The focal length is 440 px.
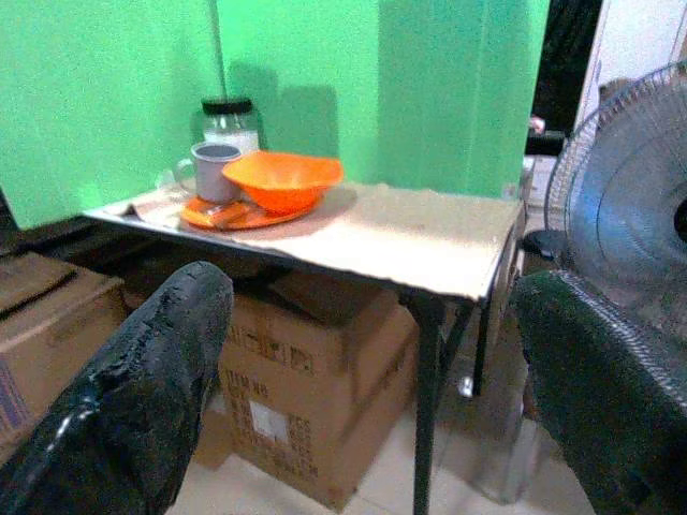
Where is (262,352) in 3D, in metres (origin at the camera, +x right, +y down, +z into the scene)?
(-0.150, 0.186, 0.813)

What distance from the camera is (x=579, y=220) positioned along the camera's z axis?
0.713 metres

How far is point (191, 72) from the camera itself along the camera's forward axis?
82.4cm

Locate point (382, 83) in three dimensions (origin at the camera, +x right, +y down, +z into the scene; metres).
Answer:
(0.066, -0.282, 0.714)

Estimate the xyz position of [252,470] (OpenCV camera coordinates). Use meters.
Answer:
(-0.203, 0.490, 0.976)

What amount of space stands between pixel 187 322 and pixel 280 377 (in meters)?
0.771

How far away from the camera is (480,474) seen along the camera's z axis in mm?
936

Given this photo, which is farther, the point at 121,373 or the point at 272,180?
the point at 272,180

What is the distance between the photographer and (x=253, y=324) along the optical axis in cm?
79.6

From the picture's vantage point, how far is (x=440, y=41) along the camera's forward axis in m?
0.645

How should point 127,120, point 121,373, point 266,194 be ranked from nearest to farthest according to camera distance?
point 121,373 → point 266,194 → point 127,120

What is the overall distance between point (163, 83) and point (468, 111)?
540 millimetres

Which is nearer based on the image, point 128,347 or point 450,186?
point 128,347

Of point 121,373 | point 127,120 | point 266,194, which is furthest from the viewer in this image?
point 127,120

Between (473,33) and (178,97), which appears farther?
(178,97)

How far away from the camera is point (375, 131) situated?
752 mm

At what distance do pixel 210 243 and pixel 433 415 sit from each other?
1.248ft

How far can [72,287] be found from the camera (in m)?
0.846

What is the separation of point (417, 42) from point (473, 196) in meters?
0.256

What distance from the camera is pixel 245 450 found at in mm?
991

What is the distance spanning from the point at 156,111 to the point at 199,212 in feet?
0.858

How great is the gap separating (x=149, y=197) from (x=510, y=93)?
24.09 inches

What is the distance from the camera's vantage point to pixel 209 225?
60.7 centimetres
